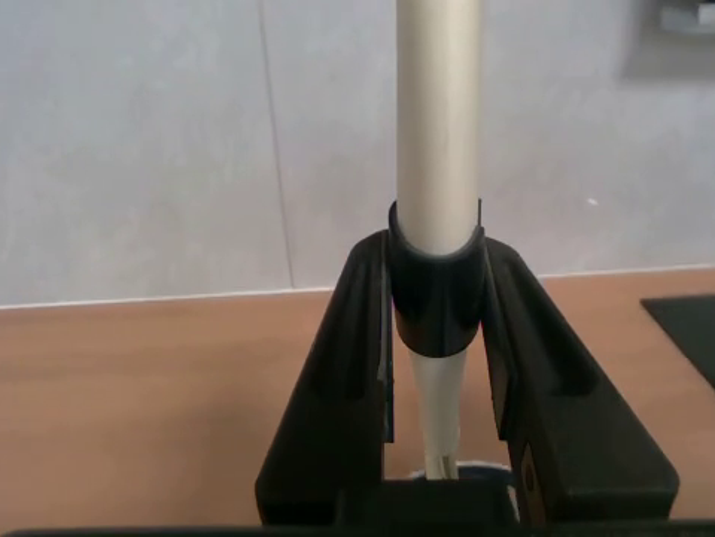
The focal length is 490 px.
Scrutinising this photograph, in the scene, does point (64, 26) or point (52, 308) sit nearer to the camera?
point (64, 26)

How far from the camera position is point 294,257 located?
27.75 inches

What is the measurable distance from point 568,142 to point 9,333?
0.74 m

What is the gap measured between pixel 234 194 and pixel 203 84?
13.9 cm

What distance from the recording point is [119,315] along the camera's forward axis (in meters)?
0.64

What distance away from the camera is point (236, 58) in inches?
21.41

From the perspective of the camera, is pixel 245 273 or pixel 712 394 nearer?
pixel 712 394

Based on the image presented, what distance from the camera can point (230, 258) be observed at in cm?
68.7

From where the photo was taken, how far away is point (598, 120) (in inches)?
24.14

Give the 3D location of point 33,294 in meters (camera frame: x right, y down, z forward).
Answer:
(-0.452, 0.037, 0.706)

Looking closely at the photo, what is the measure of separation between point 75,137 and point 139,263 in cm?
18.2

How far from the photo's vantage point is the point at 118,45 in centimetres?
52.9

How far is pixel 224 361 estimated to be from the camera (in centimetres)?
57.7

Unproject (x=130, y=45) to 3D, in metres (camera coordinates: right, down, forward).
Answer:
(-0.240, -0.236, 0.530)

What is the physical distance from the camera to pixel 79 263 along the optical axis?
68.4 cm

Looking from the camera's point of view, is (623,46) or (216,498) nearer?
(216,498)

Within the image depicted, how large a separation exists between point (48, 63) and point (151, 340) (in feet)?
1.05
